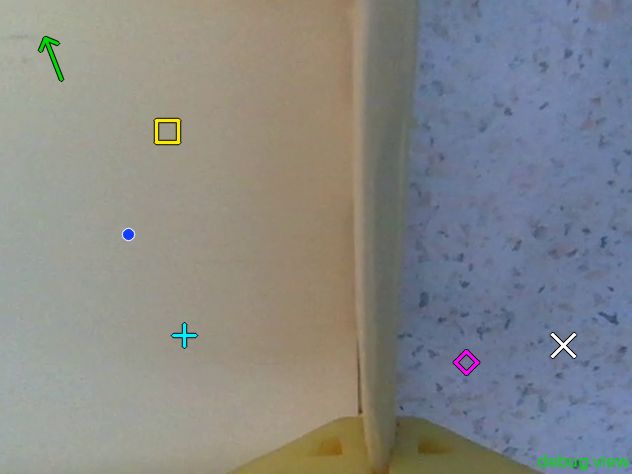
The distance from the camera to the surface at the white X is 11.8 cm.
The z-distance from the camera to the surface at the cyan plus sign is 11.5 cm.
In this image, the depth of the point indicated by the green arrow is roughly 10.2 cm.
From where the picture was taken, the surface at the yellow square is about 10.4 cm away.
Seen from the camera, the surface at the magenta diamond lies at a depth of 11.8 cm.
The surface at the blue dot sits 11.0 cm from the camera.
